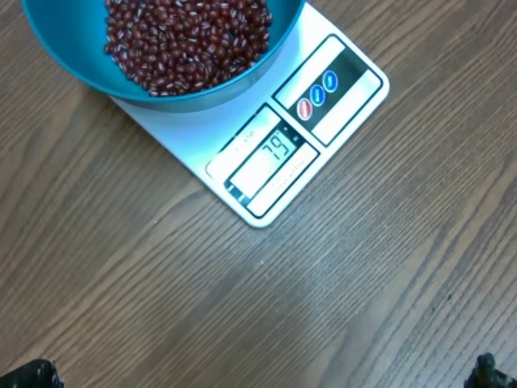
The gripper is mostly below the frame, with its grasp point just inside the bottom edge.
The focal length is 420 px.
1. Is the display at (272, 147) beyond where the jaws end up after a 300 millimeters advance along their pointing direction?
No.
